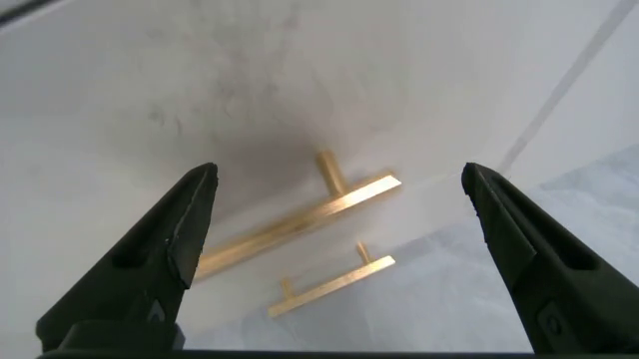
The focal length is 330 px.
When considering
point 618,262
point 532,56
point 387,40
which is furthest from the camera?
point 618,262

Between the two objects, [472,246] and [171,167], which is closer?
[171,167]

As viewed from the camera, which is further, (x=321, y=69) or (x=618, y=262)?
(x=618, y=262)

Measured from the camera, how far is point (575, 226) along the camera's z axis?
548 mm

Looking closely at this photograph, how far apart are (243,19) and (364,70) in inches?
2.68

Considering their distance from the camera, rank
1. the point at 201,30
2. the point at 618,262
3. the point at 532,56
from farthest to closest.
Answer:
the point at 618,262 → the point at 532,56 → the point at 201,30

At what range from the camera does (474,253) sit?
564 mm

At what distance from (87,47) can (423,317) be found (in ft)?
1.911

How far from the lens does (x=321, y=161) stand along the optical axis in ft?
0.670

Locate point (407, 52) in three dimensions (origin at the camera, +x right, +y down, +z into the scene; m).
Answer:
(0.046, -0.064, 0.165)

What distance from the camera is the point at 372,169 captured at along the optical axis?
243 millimetres

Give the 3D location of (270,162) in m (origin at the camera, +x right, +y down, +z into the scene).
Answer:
(-0.028, -0.010, 0.192)

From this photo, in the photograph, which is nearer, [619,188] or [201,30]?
[201,30]

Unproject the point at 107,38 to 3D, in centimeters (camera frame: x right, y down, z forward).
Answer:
(-6.7, -4.5, 10.3)

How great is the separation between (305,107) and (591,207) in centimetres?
61.8

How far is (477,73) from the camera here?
201 mm

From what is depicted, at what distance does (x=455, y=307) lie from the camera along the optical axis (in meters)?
0.545

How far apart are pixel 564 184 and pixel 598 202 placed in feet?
0.192

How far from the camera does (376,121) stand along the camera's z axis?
19.9cm

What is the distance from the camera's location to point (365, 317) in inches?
22.26

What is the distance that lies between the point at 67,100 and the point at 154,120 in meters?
0.030

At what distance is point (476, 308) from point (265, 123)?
0.534 metres

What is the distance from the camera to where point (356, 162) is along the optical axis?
227mm
